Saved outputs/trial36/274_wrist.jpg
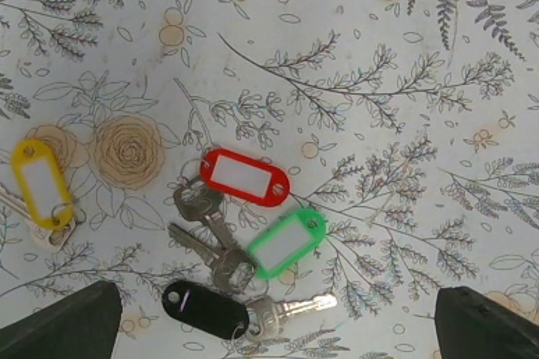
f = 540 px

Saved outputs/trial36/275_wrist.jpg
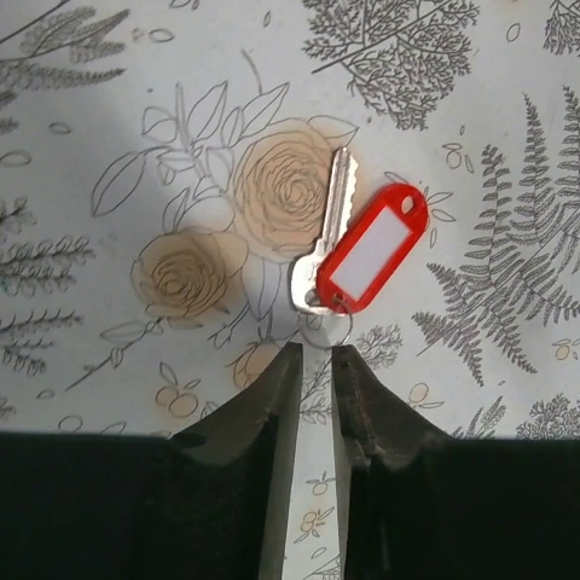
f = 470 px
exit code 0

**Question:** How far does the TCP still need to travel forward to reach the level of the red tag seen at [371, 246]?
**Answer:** 1.2 in.

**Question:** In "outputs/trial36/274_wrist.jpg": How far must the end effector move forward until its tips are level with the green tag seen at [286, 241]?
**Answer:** Around 4.0 in forward.

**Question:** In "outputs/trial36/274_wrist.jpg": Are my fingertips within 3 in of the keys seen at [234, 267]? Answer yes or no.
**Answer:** no

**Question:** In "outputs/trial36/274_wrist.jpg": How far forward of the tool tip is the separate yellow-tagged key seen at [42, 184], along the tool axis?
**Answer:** 4.6 in from the fingertips.

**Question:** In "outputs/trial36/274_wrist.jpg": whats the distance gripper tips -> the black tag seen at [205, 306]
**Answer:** Around 5.8 in, I'd say.

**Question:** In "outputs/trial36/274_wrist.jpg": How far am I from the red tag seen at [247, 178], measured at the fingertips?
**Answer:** roughly 5.8 in

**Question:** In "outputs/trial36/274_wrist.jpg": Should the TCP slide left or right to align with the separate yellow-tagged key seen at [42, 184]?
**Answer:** Left for the separate yellow-tagged key seen at [42, 184].

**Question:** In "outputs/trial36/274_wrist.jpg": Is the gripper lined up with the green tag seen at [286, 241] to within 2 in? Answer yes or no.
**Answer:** no

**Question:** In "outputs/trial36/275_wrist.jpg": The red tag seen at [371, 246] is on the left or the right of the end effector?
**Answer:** Right, I think.

